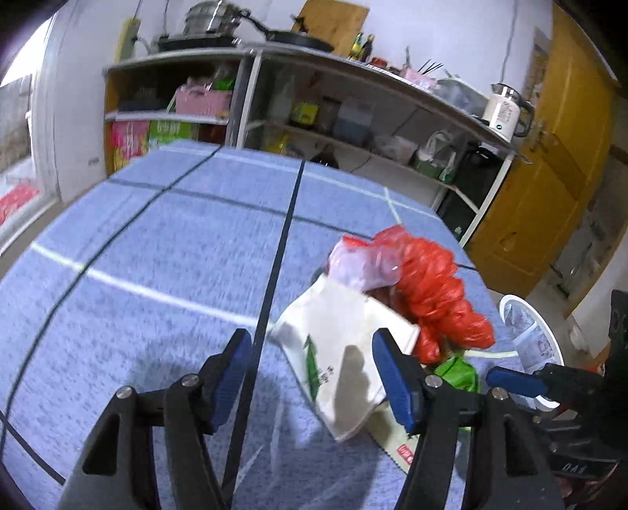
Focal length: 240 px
Give me the difference in range between the blue checked tablecloth at pixel column 157, row 243 and the white paper cup at pixel column 338, row 349, the first being farther. Give it in centimetres. Number only. Answer: 5.4
depth of the point at column 353, row 99
Give it in centimetres. Number only. Answer: 85.4
Does the point at column 225, row 160 appear closer to the camera than the point at column 150, row 203 in this picture? Answer: no
Farther one, the point at column 225, row 240 or the point at column 267, row 175? Answer: point at column 267, row 175
what is distance of the point at column 456, row 211 to the camera
Give it in centimetres. Number only. Answer: 104.1
depth of the point at column 237, row 308
Give it in centimetres. Number only. Answer: 16.4
Tell me the distance between the point at column 150, row 203 and the white paper cup at pixel column 338, row 349. Give it in centimetres. Number only. Answer: 24.8
